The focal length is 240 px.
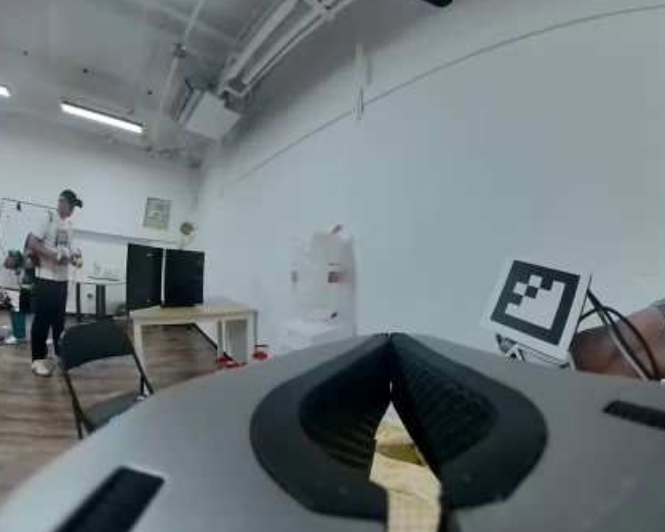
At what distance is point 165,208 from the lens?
424.4 centimetres

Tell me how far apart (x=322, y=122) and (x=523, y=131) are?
4.459 ft

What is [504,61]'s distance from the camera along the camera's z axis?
638 mm

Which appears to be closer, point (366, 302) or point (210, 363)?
point (366, 302)

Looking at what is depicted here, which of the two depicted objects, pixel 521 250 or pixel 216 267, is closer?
pixel 521 250

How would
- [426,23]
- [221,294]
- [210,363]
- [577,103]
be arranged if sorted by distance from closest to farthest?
1. [577,103]
2. [426,23]
3. [210,363]
4. [221,294]

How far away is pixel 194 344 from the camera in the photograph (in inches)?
132.80

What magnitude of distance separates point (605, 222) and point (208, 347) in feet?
13.224

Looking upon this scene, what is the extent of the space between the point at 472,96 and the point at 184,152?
4.962 metres

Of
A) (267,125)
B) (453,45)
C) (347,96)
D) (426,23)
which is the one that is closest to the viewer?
(453,45)

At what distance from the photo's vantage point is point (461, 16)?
0.743 meters

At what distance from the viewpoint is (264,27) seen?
1206 mm

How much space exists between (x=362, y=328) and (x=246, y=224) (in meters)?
1.717

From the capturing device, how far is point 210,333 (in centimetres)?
359.3

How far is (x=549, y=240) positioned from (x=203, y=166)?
5.271m

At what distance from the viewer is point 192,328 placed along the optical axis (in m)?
4.200

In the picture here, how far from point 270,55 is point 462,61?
59.08 inches

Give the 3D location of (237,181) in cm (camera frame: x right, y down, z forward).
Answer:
(-117.0, -97.0, 276.7)

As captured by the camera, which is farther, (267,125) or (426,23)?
(267,125)

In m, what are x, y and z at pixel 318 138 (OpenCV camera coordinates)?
(-0.127, -0.909, 1.591)

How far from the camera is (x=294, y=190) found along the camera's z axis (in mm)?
1786

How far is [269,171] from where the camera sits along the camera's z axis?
7.000ft

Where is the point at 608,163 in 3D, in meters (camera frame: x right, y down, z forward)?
(0.910, -0.303, 0.427)
